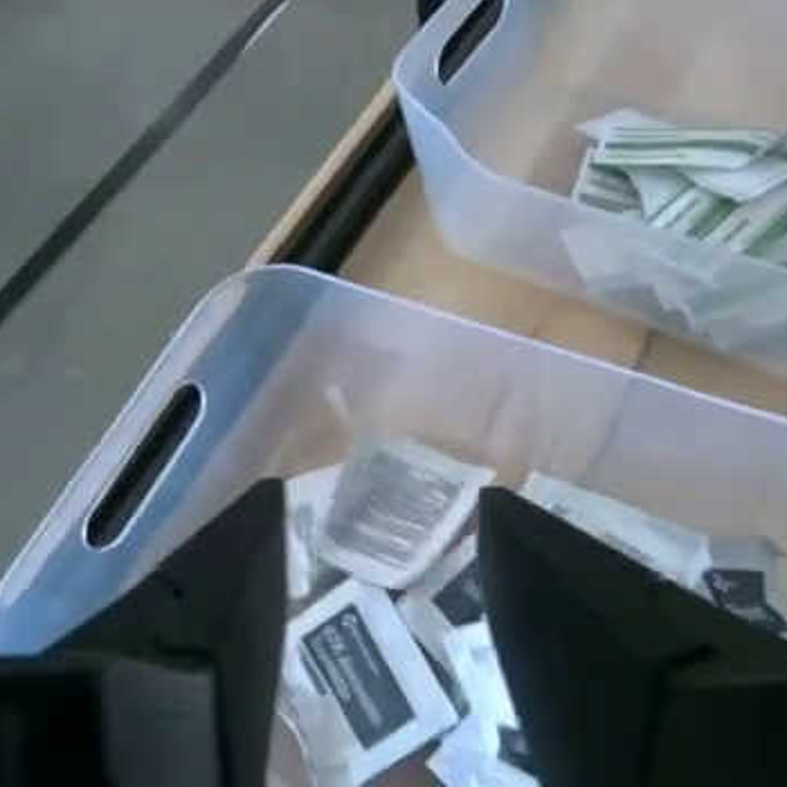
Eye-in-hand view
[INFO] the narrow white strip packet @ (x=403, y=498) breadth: 4.6 cm
